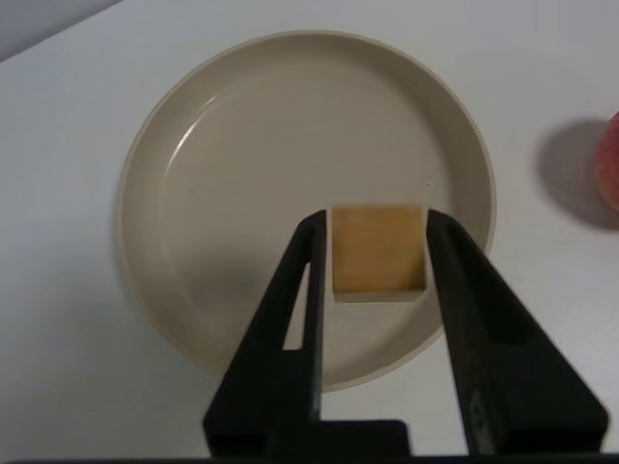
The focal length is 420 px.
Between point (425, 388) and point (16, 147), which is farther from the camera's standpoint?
point (16, 147)

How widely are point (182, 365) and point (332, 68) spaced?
0.214 metres

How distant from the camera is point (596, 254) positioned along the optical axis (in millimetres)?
237

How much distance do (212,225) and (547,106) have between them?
0.235 meters

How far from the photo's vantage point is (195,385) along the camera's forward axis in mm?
253

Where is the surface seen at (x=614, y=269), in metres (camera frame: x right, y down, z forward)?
(0.182, 0.022, 0.233)

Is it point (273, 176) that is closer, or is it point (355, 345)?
point (355, 345)

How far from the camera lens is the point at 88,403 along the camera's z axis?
26.0 cm

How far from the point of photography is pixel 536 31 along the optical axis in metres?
0.279

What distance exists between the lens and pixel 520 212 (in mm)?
249

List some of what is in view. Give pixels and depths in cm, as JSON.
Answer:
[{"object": "plate", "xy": [189, 135], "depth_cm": 28.7}]

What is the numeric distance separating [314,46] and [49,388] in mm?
272

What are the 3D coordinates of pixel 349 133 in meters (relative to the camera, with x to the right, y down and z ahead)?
(0.027, -0.065, 0.275)

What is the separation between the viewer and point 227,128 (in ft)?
0.938

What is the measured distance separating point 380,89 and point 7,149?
26.9 centimetres

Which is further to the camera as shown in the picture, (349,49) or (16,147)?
(16,147)

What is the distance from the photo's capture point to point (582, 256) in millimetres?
238

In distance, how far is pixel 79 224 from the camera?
289 mm
